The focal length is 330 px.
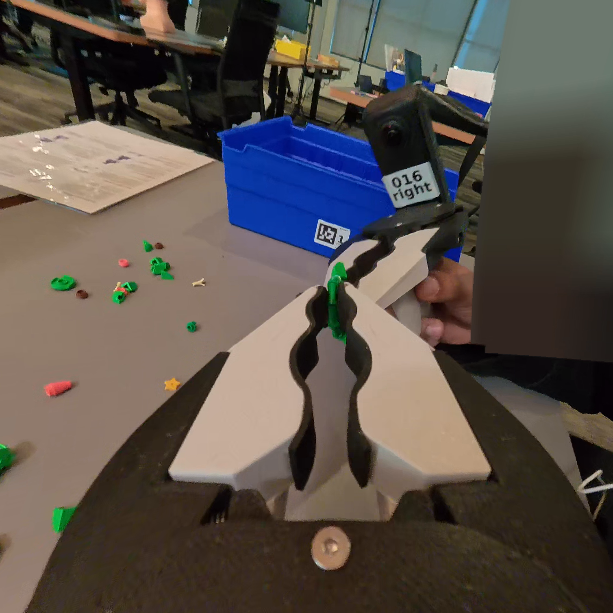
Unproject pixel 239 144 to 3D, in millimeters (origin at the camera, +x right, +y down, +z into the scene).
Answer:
(-75, -192, 413)

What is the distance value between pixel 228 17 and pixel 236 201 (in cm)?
434.4

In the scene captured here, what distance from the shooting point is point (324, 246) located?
0.41 metres

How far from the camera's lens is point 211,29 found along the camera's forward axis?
3.70 metres

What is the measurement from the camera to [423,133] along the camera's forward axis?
227 mm

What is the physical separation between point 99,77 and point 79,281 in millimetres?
2597

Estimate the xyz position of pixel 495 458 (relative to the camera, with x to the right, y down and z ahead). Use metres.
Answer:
(0.039, 0.031, 0.062)

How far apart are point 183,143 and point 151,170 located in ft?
8.33

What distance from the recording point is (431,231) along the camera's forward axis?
20.5 cm

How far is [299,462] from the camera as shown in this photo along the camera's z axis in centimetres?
7.1

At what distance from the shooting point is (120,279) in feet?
1.03

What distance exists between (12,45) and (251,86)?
373.5 centimetres

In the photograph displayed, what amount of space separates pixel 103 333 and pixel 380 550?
26.8cm

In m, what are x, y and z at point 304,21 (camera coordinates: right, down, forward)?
(0.026, -3.951, 4.833)

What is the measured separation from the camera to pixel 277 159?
35.8 centimetres

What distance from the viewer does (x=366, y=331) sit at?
10.4 cm

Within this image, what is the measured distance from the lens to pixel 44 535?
0.16m
